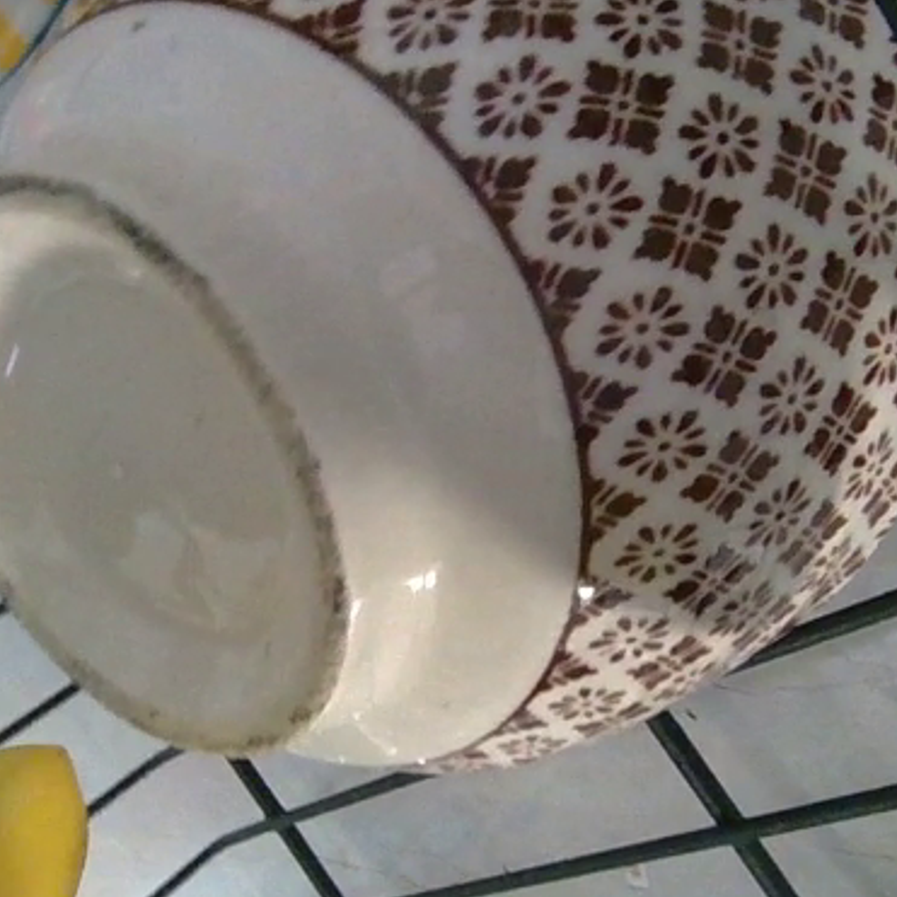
**how do i move the hand so it points straight at the brown-patterned bowl @ x=455, y=286, left/right and up/down
Measure in inches. Round it.**
0 inches to the left / 2 inches up

**How far from the camera would you say the brown-patterned bowl @ x=455, y=286 is? Measure in inches. Round it.**
3 inches

